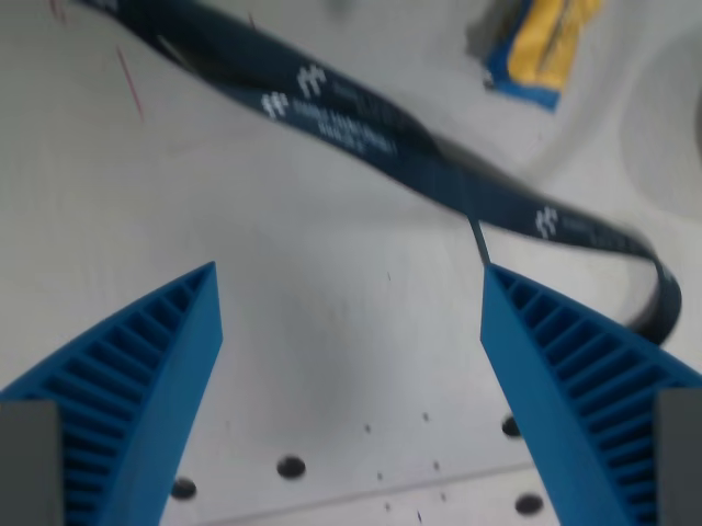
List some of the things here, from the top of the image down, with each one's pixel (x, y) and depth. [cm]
1. yellow and blue packet: [532, 59], 28.9 cm
2. black lanyard: [265, 75], 31.0 cm

